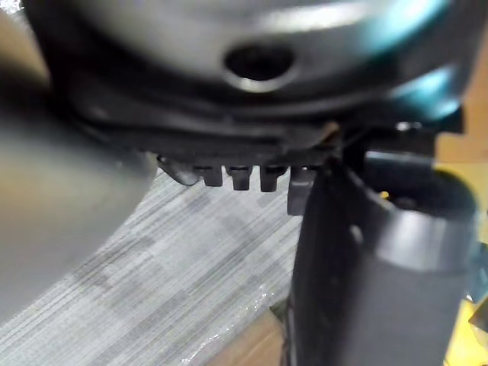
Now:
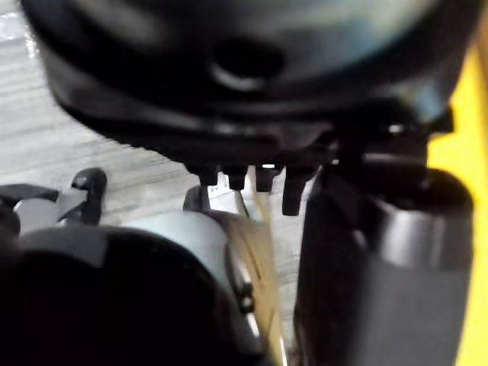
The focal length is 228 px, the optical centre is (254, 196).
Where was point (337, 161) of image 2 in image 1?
on the gripper
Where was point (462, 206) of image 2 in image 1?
on the gripper
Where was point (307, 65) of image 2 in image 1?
moved
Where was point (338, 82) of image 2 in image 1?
moved
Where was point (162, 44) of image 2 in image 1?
moved
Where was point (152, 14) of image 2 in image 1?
moved
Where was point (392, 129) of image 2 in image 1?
moved
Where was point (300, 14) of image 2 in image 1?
moved
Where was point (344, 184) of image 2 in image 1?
on the gripper
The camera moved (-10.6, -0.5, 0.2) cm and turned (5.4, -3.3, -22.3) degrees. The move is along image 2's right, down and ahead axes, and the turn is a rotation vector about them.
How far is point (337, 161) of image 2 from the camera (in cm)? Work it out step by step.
In image 1: it moves with the camera, so can't triangulate
Depth ≈ 4.9 cm
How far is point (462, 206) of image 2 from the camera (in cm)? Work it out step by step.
In image 1: it moves with the camera, so can't triangulate
Depth ≈ 3.5 cm
